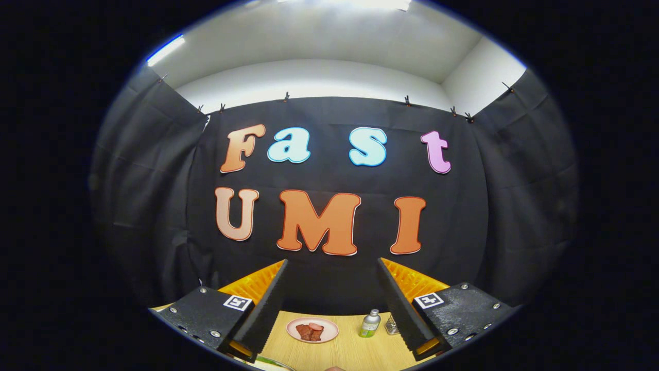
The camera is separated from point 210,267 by 786 millimetres.
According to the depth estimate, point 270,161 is 831 millimetres from the camera.
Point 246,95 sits 1520 millimetres from the camera.
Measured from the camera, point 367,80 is 1686 millimetres away.
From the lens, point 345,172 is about 780 millimetres away.
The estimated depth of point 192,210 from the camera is 790 millimetres.
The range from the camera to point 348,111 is 919 millimetres.
